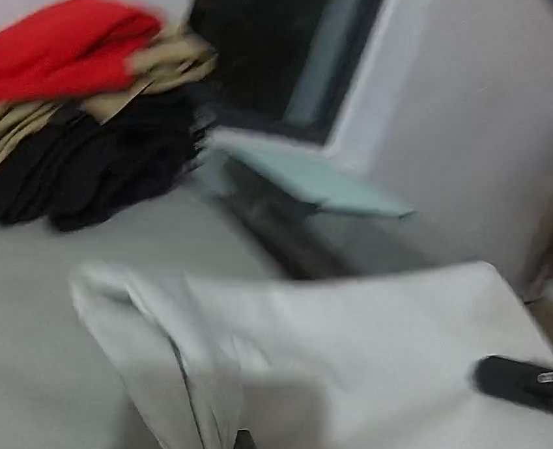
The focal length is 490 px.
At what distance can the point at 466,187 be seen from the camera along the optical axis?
1.460 m

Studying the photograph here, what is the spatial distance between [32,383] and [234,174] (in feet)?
1.743

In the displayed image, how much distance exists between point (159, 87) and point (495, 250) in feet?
5.813

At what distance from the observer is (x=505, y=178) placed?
1.615m

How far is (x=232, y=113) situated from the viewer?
0.889 m

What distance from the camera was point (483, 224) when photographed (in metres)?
1.663

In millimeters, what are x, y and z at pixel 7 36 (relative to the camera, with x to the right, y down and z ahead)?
(-249, -197, 401)

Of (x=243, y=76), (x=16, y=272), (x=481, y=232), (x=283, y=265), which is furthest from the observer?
(x=481, y=232)

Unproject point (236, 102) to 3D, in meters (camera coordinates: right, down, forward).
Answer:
(-0.070, -0.228, 0.887)

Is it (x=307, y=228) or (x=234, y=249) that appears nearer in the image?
(x=234, y=249)

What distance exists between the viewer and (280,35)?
88.0 centimetres

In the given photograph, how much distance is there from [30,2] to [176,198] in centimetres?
34.9

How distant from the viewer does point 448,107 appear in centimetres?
120.9

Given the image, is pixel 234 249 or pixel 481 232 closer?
pixel 234 249

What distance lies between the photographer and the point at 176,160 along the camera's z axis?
426 millimetres

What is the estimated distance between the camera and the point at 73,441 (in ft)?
0.640

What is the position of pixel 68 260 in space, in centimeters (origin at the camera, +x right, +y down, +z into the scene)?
(-13.9, 2.1, 30.9)

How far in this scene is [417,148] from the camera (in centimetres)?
120.2

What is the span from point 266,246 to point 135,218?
21.3cm

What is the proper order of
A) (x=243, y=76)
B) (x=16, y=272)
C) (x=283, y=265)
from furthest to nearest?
(x=243, y=76), (x=283, y=265), (x=16, y=272)

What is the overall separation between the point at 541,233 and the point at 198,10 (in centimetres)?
203.3

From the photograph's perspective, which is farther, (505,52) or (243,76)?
(505,52)

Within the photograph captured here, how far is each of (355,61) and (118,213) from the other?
30.85 inches
